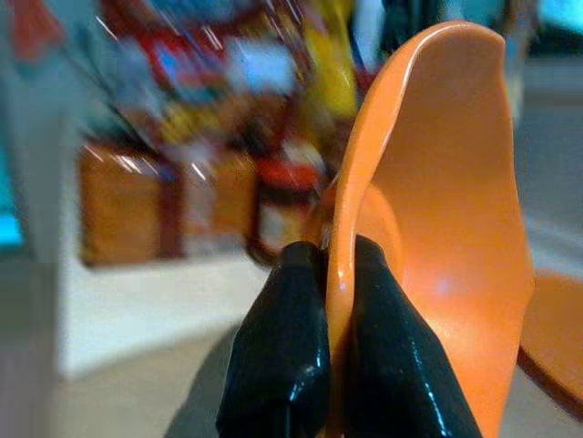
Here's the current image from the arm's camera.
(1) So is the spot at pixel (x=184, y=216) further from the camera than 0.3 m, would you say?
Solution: Yep.
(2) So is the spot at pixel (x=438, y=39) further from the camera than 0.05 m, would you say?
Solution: Yep.
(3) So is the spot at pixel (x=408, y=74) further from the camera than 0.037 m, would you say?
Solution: Yep.
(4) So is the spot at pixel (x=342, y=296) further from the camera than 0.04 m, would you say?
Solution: Yep.
